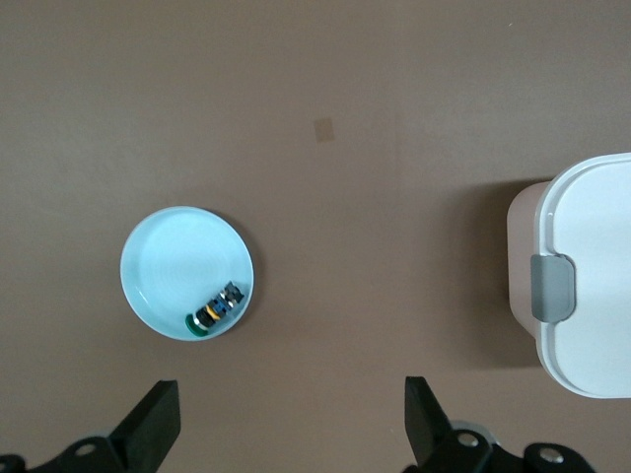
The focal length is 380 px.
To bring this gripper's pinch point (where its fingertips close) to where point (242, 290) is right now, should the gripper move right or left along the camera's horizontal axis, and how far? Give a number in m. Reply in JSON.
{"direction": "left", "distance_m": 0.096}

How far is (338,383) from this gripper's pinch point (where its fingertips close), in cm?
41.0

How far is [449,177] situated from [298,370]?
0.338m

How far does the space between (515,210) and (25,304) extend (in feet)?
2.248

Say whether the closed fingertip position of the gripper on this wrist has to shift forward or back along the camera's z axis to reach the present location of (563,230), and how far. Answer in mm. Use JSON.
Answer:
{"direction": "forward", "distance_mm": 187}

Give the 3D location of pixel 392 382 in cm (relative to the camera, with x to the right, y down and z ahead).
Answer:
(10.6, 20.2, 54.2)

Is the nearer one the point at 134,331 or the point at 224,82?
the point at 224,82

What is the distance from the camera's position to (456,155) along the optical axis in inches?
19.61

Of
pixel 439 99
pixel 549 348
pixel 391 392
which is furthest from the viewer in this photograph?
pixel 391 392

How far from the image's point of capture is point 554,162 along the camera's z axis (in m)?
0.493

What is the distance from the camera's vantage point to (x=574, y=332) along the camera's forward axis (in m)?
0.362

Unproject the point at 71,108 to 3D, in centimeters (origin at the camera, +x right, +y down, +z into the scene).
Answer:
(-33.7, -18.0, 51.6)

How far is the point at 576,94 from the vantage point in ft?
1.578

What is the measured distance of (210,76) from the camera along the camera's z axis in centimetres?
50.1

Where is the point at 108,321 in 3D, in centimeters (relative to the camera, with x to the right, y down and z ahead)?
(-30.5, 11.8, 55.2)

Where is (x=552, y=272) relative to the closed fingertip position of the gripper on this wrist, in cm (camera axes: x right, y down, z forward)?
(23.0, -3.3, 19.1)

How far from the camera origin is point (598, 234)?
350mm

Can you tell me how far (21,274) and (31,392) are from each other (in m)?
0.182

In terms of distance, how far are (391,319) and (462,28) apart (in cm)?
39.0

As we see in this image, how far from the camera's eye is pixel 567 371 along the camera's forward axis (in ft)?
1.203

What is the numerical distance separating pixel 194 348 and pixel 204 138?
297mm

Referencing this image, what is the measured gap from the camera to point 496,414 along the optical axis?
1.772 feet

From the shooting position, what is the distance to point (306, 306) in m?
0.534

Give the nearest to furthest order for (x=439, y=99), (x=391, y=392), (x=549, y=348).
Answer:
(x=549, y=348), (x=439, y=99), (x=391, y=392)

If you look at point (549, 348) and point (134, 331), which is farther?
point (134, 331)

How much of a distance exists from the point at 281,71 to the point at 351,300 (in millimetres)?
319

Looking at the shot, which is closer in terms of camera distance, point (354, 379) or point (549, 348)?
point (549, 348)
